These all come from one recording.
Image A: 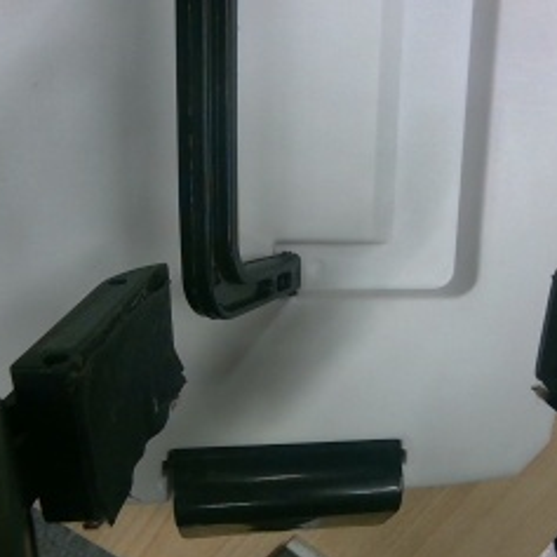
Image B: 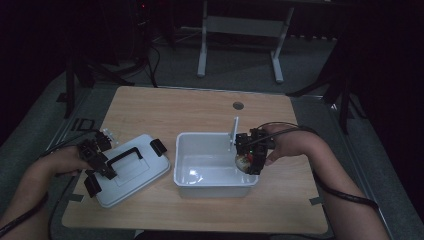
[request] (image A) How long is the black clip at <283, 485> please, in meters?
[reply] 0.068
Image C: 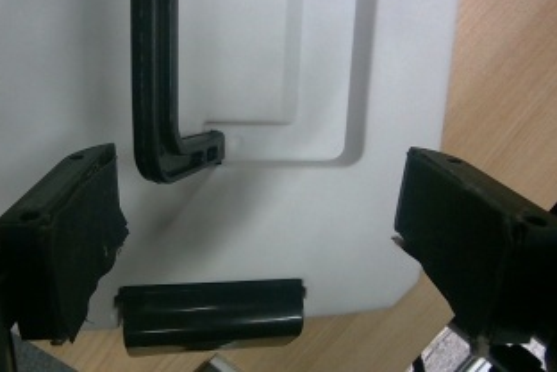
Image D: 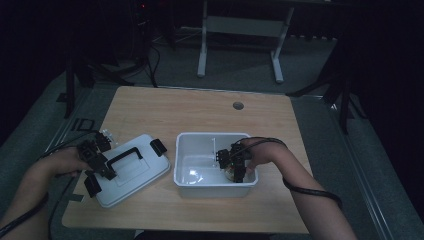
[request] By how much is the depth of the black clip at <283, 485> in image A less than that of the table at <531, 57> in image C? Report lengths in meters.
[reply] 0.026
